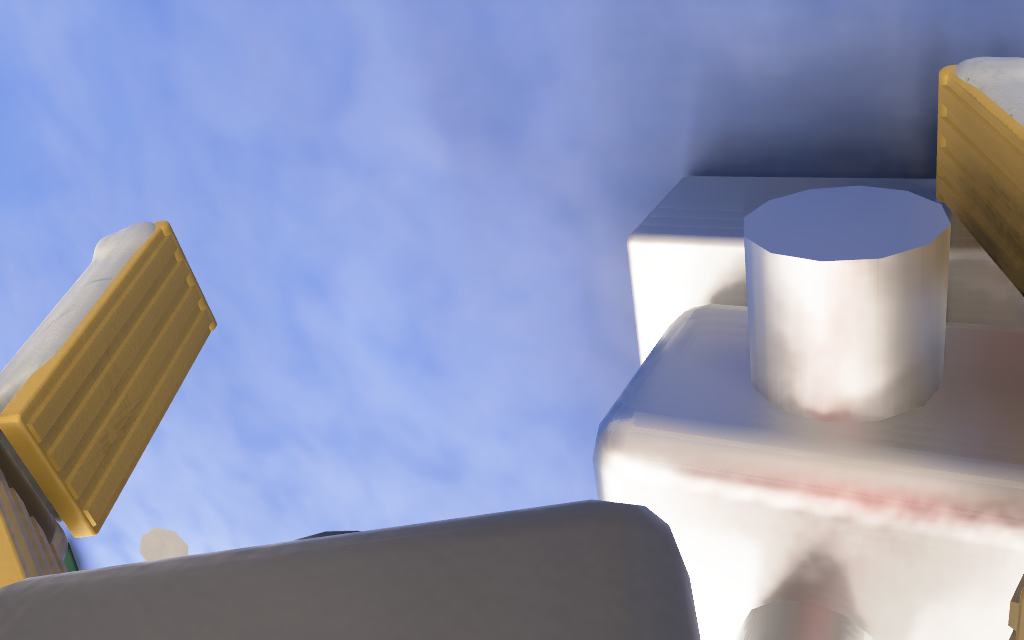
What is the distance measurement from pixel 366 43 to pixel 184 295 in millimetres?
85

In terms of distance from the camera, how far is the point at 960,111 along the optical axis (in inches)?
5.88

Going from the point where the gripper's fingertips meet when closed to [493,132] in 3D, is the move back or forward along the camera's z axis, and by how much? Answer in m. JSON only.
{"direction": "forward", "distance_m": 0.053}

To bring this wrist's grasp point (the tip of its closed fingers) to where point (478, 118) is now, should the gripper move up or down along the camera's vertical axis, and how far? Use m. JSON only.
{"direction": "up", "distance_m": 0.028}

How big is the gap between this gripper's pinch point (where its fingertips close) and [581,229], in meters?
0.056

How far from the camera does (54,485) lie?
0.136m

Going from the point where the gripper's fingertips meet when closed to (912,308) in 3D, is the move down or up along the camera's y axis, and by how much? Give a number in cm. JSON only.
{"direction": "down", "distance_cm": 1.8}

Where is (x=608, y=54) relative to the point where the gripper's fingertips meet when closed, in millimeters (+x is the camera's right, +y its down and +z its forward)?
(15, -37, 31)

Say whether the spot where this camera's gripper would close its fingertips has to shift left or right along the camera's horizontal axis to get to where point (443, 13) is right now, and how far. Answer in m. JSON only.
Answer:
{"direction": "left", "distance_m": 0.022}

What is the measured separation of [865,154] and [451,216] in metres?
0.102

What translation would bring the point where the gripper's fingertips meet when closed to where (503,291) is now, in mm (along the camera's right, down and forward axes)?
(-8, 12, 75)

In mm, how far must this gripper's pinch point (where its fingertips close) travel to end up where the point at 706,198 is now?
39

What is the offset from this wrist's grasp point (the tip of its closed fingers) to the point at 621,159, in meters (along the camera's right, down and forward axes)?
(0.019, -0.017, 0.041)

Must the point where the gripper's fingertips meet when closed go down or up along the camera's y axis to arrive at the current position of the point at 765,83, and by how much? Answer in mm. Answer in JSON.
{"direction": "up", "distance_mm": 28}

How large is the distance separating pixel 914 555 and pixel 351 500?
0.735 ft

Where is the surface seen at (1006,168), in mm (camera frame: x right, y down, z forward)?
(72, -22, 138)

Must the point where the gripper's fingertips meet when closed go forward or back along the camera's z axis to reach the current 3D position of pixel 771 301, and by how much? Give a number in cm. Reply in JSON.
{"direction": "back", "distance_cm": 4.0}

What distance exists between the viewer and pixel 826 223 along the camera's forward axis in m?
0.134

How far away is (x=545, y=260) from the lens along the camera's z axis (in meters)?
0.235

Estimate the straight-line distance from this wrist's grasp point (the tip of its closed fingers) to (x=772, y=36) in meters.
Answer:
0.059
